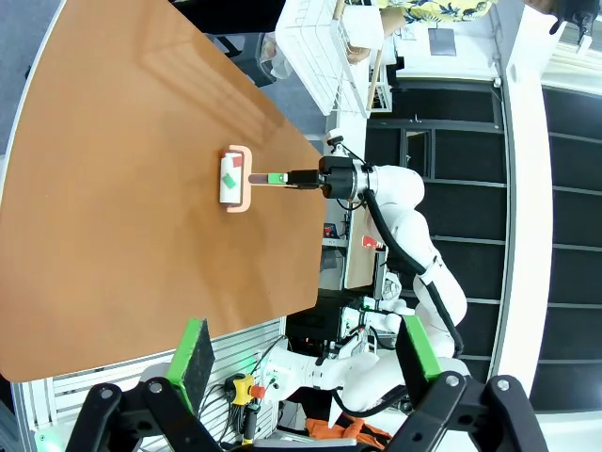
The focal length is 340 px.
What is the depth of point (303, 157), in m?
1.105
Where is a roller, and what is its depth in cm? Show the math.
Location: (237, 178)
Opposite edges: (220, 178), (286, 180)
Size in pixels = √((286 - 220)² + (180 - 178)²) = 66 px
True size ≈ 13.1 cm
Depth = focal length · true size / size in pixels = 340 · 13.1 / 66 = 67.5 cm
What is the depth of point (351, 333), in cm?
157.9
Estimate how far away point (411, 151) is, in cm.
336.7
